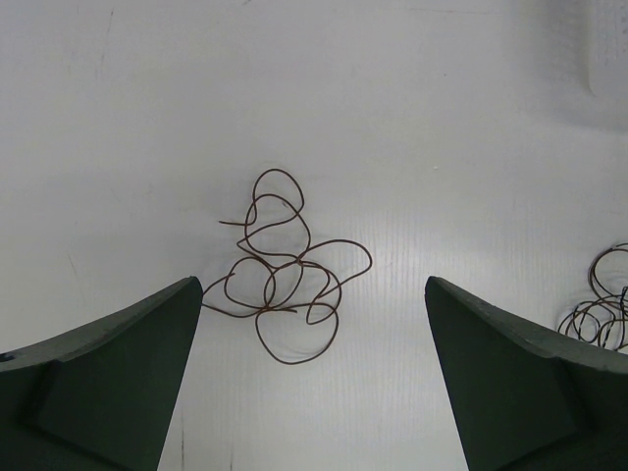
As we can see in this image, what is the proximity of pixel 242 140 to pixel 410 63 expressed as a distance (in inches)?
6.30

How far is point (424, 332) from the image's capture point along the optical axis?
1.094 feet

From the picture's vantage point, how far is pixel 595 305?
13.42 inches

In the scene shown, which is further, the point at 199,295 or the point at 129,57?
the point at 129,57

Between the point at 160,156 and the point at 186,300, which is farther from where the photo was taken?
the point at 160,156

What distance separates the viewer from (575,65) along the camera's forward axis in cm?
33.9

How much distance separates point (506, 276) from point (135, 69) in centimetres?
36.5

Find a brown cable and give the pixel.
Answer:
[278,211]

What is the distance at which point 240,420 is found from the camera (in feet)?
1.068

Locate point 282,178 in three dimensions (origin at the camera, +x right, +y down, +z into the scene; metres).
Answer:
(-0.029, -0.054, 0.327)

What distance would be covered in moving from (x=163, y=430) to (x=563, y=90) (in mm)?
397

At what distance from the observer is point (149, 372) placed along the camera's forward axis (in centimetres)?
10.5

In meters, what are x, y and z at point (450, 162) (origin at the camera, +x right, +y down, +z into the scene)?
(0.117, -0.069, 0.334)

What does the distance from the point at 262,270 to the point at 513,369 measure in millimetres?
258

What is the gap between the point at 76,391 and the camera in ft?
0.241

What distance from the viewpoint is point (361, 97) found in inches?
13.00

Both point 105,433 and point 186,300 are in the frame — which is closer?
point 105,433

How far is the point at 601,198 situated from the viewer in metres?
0.342
